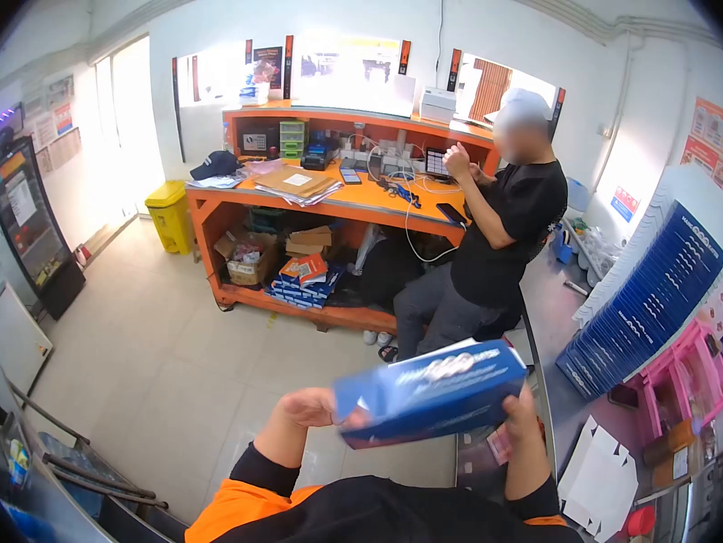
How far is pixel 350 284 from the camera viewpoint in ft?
6.251

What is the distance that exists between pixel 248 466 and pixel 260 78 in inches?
64.98

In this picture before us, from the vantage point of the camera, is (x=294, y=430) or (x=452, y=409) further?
(x=294, y=430)

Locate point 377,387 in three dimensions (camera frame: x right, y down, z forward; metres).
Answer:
(0.017, 0.126, 0.285)

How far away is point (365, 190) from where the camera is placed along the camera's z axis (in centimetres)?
121.4

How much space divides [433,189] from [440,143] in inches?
11.68

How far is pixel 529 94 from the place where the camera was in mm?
673

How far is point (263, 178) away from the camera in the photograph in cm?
117.7

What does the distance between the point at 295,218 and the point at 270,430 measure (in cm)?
173.6

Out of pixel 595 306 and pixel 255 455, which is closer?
pixel 255 455

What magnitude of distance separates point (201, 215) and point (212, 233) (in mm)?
192

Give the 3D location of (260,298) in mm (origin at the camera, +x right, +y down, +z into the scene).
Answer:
(-639, 172, 1674)

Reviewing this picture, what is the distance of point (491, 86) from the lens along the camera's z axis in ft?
6.868

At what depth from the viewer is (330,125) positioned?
66.28 inches

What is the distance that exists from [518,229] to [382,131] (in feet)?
3.636

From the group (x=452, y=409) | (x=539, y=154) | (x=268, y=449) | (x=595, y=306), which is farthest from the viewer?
(x=539, y=154)

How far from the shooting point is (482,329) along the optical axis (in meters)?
0.943

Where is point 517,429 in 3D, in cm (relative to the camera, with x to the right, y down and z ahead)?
(20.9, 21.0, 28.4)

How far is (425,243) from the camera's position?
6.022ft

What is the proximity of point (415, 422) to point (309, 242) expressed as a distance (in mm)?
1637

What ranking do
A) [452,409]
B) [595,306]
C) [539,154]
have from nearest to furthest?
[452,409]
[595,306]
[539,154]

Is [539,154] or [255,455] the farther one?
[539,154]

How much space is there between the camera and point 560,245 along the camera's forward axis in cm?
103.1
